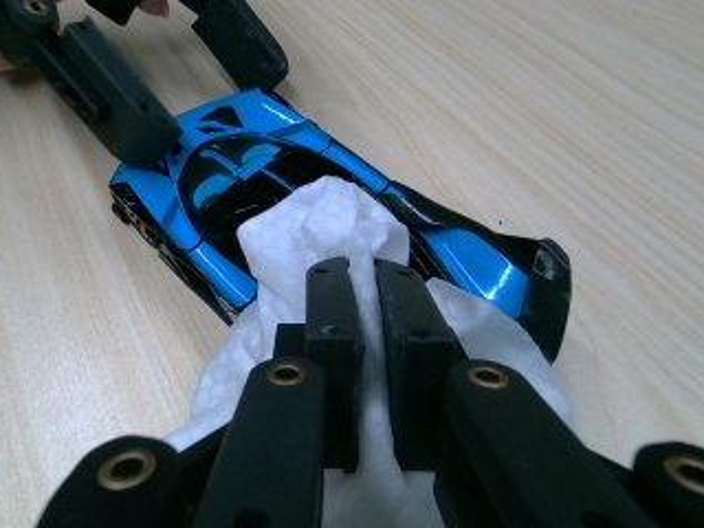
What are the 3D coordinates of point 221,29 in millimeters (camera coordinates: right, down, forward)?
(-53, -95, 188)

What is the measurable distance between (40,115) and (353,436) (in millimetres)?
205

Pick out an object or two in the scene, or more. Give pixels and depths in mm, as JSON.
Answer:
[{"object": "crumpled white wipe", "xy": [317, 232], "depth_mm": 91}]

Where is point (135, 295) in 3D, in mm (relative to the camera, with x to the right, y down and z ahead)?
(-70, 10, 148)

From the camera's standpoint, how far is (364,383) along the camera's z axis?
8.3cm

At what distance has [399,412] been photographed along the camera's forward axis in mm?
75

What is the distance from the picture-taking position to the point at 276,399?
0.201 feet

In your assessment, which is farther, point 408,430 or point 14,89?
point 14,89

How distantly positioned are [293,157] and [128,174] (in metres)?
0.054

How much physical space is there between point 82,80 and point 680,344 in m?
0.192

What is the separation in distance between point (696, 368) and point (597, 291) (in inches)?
1.26

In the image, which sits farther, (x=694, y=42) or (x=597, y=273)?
(x=694, y=42)

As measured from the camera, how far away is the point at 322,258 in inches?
3.61

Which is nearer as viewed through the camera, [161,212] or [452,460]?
[452,460]

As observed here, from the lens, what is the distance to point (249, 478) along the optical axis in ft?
0.161

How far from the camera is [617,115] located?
0.207 m

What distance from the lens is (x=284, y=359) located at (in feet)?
0.228

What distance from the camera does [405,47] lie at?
0.762 feet
